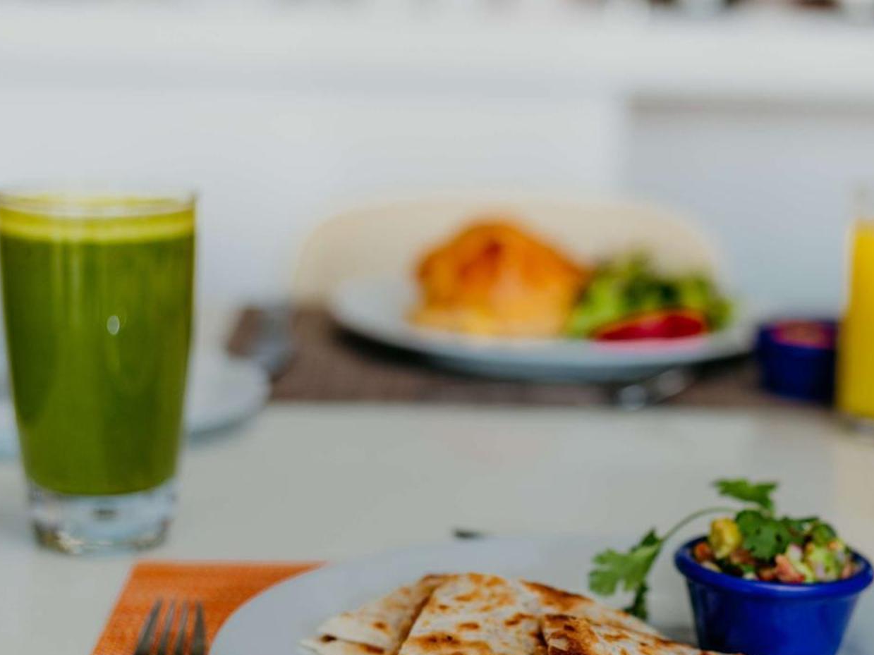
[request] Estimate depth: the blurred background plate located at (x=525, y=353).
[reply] 1295 millimeters
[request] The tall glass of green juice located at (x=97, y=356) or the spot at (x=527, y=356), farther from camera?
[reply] The spot at (x=527, y=356)
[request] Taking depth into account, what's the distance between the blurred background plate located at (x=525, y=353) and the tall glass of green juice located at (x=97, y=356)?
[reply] 388 millimeters
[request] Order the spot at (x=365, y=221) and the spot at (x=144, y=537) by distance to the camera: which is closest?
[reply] The spot at (x=144, y=537)
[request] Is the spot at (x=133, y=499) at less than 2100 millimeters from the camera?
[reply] Yes
